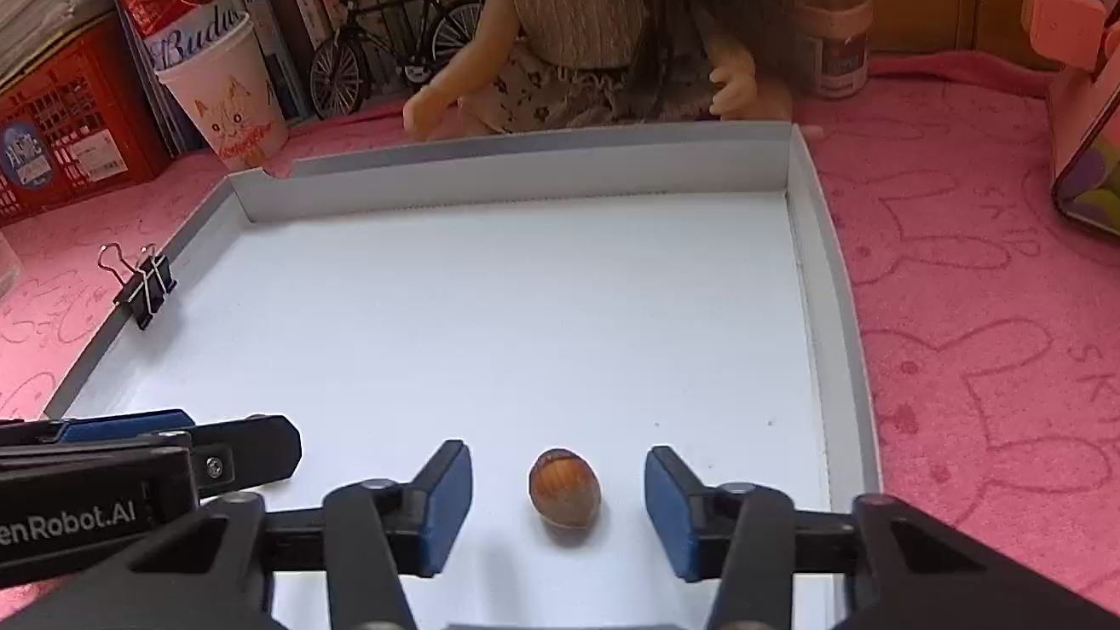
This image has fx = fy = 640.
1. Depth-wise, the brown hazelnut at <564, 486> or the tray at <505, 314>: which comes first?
The brown hazelnut is closest.
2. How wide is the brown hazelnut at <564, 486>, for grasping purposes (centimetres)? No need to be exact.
Around 2 cm across.
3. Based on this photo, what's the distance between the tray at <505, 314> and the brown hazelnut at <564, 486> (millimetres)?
Roughly 92 mm.
